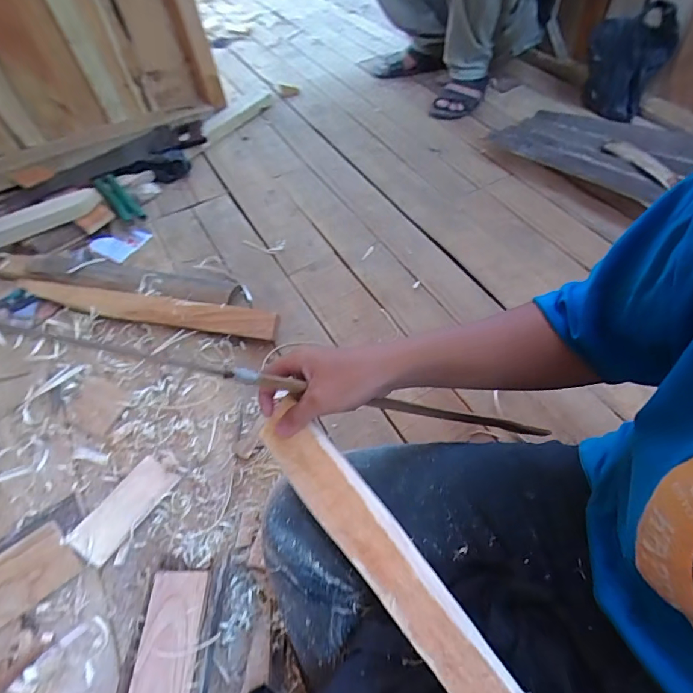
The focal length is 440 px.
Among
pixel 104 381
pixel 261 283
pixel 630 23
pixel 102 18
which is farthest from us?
pixel 102 18

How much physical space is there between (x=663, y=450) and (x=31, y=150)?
1.571m

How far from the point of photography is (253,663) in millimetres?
486

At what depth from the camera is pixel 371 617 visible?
378mm

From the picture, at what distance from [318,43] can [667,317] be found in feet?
5.966

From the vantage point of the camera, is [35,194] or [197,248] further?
[35,194]

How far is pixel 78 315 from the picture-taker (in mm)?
876

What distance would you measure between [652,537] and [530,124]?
3.594 ft

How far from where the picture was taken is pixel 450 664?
299 mm

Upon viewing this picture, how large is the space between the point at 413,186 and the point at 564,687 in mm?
924

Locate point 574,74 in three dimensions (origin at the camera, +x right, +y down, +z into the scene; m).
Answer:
(0.679, -0.806, 1.291)

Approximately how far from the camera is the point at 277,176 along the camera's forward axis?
1.116 meters

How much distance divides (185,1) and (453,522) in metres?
1.537

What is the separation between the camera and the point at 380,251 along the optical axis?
892mm

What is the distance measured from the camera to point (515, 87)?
4.170ft

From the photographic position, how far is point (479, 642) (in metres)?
0.296

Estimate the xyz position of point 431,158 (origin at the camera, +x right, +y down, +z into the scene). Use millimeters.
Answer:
(209, -460, 1079)

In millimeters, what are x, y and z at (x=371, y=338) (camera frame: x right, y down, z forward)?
(44, -15, 775)

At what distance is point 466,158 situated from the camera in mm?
1055

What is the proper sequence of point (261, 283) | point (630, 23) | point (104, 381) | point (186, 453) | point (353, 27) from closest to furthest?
point (186, 453) → point (104, 381) → point (261, 283) → point (630, 23) → point (353, 27)

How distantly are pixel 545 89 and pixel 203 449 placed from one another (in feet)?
4.406

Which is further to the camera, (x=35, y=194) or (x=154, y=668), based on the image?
(x=35, y=194)

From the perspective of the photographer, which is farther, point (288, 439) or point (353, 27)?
point (353, 27)
